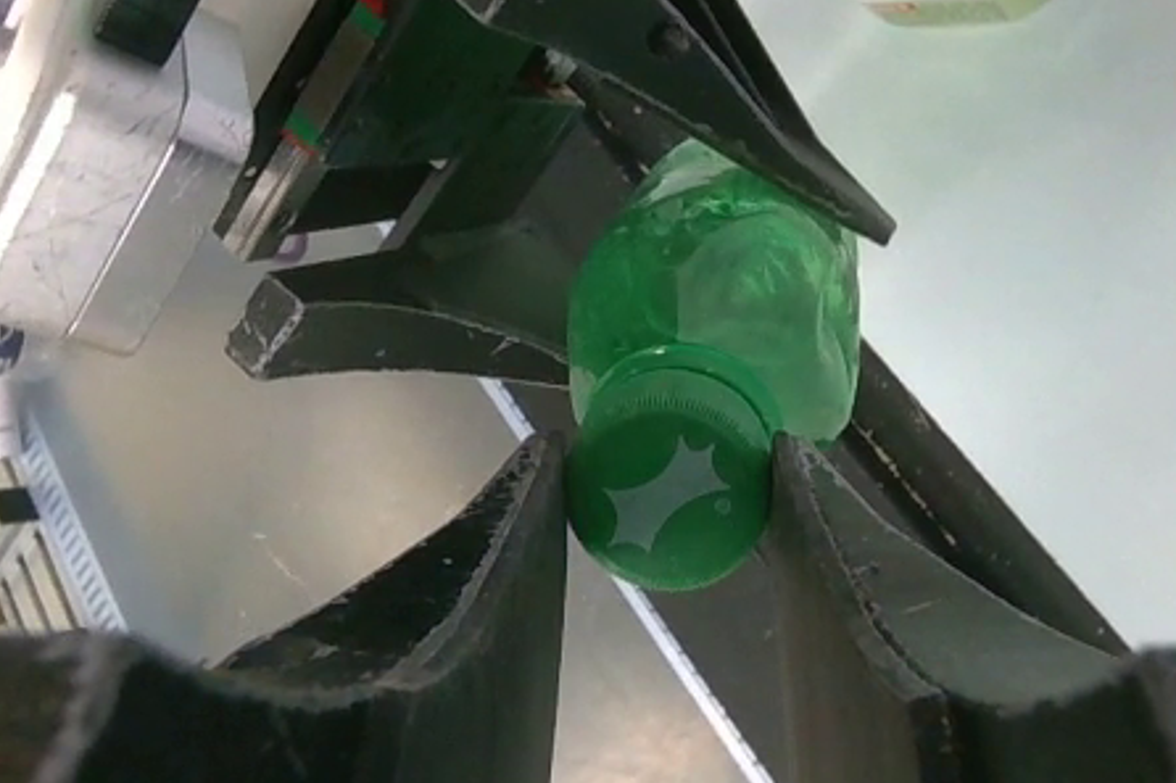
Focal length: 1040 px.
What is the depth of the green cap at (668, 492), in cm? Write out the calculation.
Physical span ~ 3.1 cm
Edges: (665, 589), (672, 368)
Span in the image = sqrt((672 - 665)**2 + (589 - 368)**2) = 221 px
Distance = focal length * physical span / span in the image = 1040 * 3.1 / 221 = 14.6 cm
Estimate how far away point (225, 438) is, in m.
0.632
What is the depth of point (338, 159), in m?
0.185
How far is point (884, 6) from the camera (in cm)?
37.8
